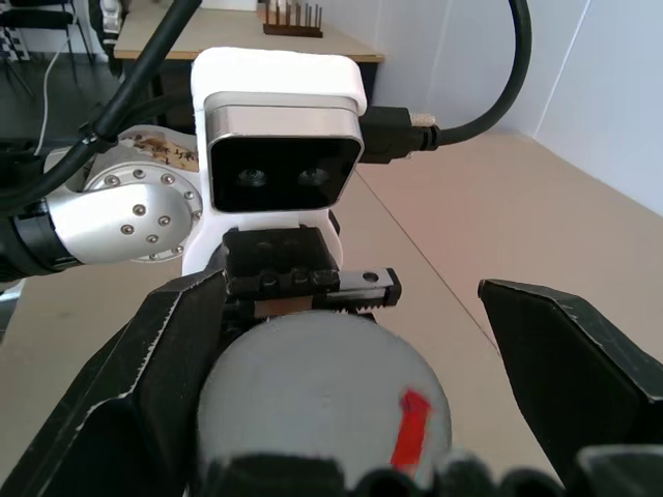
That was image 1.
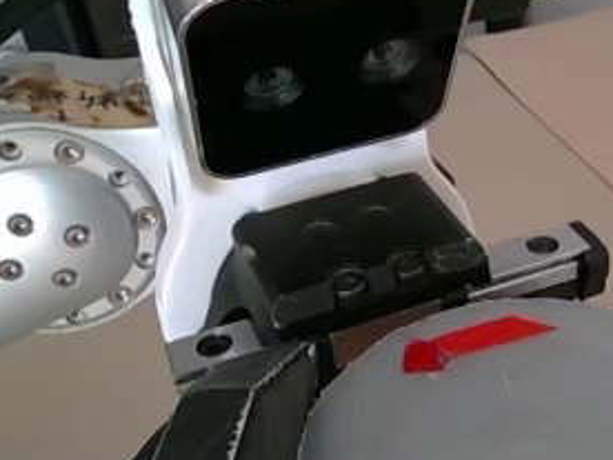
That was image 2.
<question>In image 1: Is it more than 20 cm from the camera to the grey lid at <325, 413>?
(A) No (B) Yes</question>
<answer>(A) No</answer>
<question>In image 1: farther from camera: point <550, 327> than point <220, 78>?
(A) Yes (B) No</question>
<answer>(B) No</answer>
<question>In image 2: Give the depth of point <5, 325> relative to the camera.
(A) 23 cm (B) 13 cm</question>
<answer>(A) 23 cm</answer>
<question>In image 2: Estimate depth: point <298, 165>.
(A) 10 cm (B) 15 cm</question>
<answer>(B) 15 cm</answer>
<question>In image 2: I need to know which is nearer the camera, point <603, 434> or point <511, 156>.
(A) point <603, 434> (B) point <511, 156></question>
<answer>(A) point <603, 434></answer>
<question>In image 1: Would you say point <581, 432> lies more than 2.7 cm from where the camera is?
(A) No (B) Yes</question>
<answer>(B) Yes</answer>
